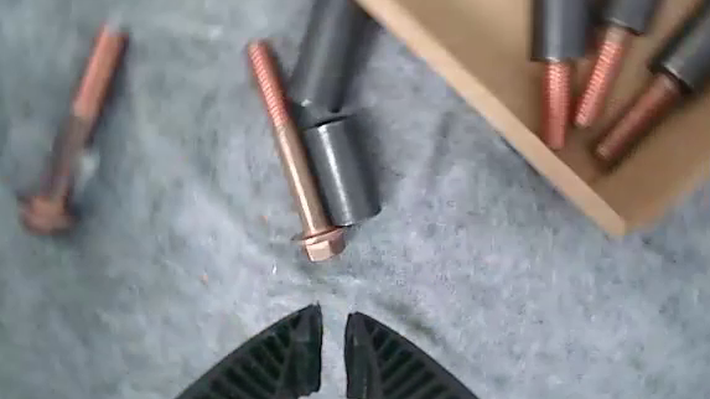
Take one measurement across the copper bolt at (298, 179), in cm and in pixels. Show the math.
Actual size ~ 7.7 cm
Endpoints: (246, 51), (330, 258)
Size in the image = sqrt((330 - 246)**2 + (258 - 51)**2) = 223 px
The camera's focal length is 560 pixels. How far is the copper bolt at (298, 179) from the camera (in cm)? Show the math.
Depth = focal length * actual size / size in the image = 560 * 7.7 / 223 = 19.3 cm
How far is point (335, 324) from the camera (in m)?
0.22
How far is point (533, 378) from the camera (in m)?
0.22
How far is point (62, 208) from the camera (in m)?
0.20
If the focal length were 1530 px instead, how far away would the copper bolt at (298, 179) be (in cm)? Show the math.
Depth = focal length * actual size / size in the image = 1530 * 7.7 / 223 = 52.8 cm
